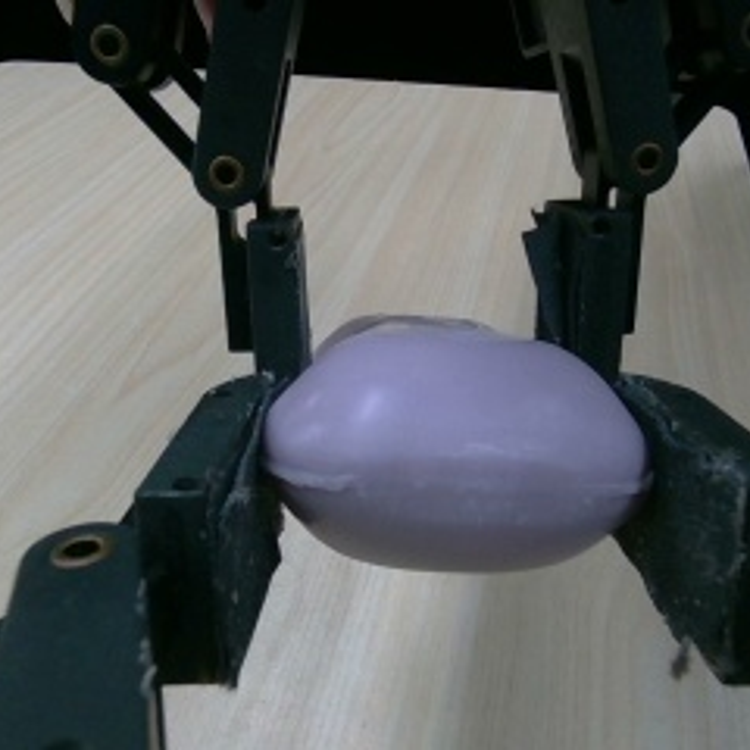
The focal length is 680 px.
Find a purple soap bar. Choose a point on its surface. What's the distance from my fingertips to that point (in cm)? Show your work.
Where the fingertips would meet: pixel (448, 420), depth ≈ 11.4 cm
Purple soap bar: pixel (457, 460), depth ≈ 7.5 cm
Forward = object depth − fingertip depth = 7.5 − 11.4 = -3.9 cm
Right of the fingertips ≈ -0.2 cm
Down from the fingertips ≈ 0.2 cm
Straight-line distance = √(forward² + right² + down²) = √((-3.9)² + (-0.2)² + 0.2²) = 3.9 cm
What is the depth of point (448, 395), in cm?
8.0
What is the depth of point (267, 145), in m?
0.10
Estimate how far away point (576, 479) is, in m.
0.08
